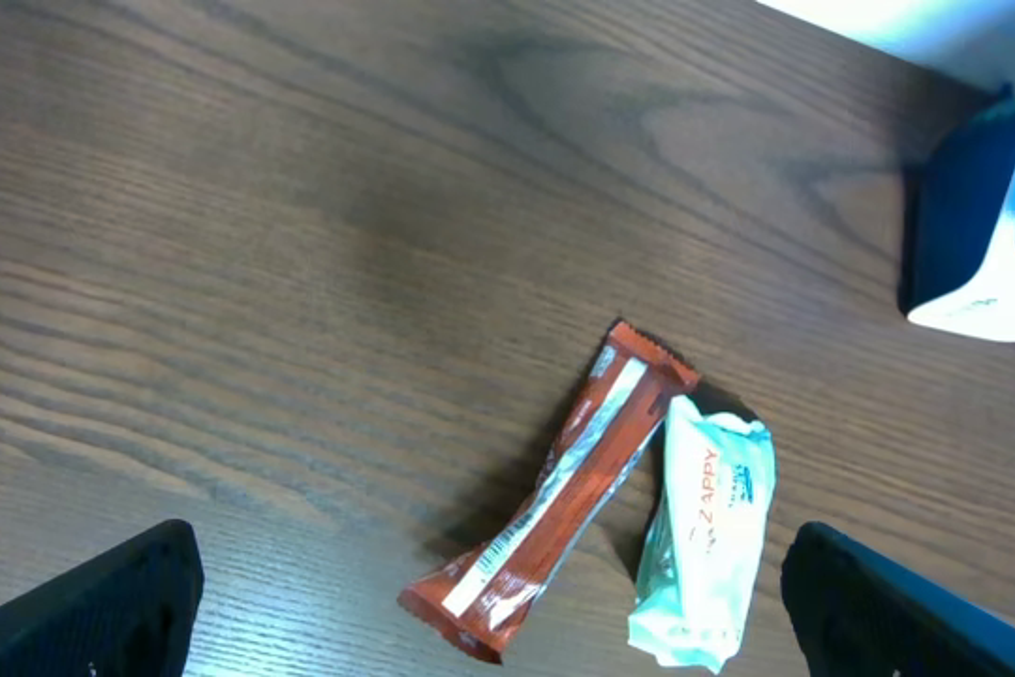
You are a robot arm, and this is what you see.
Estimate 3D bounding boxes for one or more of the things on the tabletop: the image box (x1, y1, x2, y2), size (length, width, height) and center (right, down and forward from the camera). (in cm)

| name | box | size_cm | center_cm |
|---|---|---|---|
| brown snack bar | [398, 322, 699, 664] | [17.1, 4.8, 4.1] | [2.5, 6.4, 28.5] |

